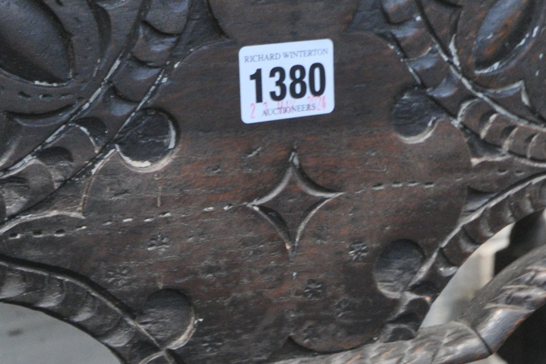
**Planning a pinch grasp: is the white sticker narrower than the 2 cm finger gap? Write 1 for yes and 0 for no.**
0

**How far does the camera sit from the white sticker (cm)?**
43.0 cm

